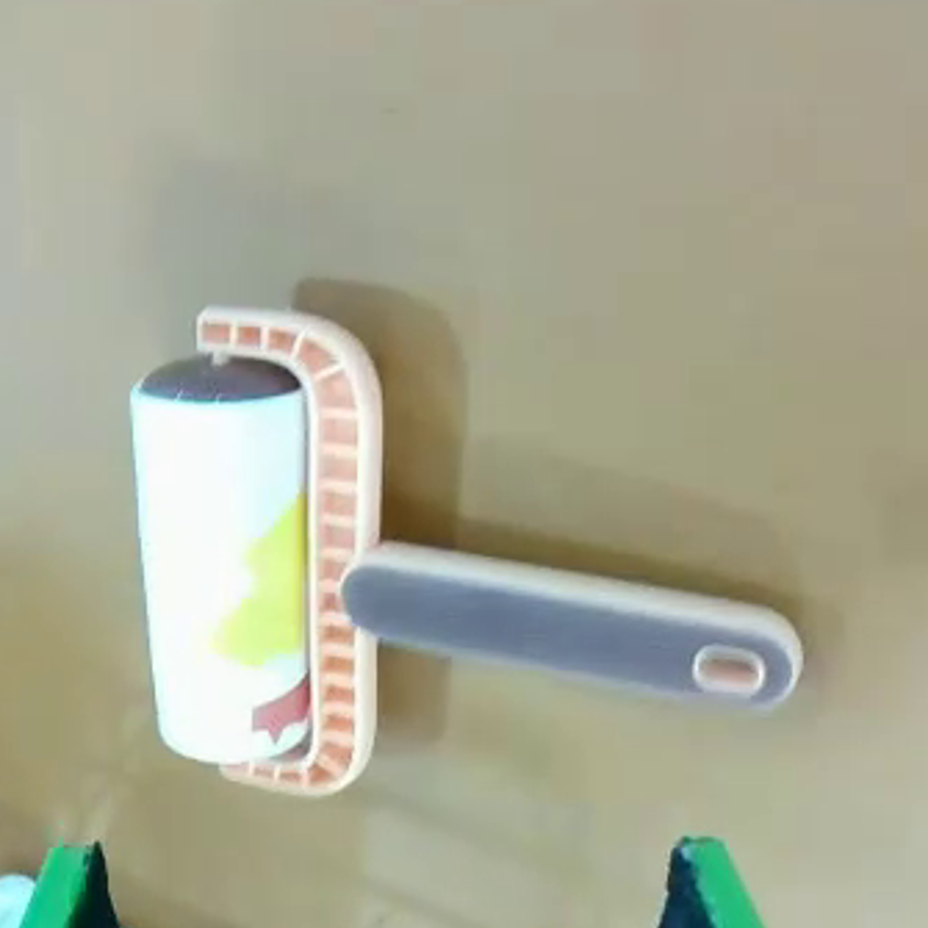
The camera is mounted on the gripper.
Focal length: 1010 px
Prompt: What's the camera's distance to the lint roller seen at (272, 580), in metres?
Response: Somewhere near 0.263 m.

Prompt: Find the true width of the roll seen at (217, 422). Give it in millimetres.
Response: The roll seen at (217, 422): about 45 mm.

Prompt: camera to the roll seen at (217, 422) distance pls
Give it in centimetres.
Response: Depth: 24.0 cm.

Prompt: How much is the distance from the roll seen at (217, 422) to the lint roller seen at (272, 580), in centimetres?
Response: Roughly 4.6 cm in a straight line.

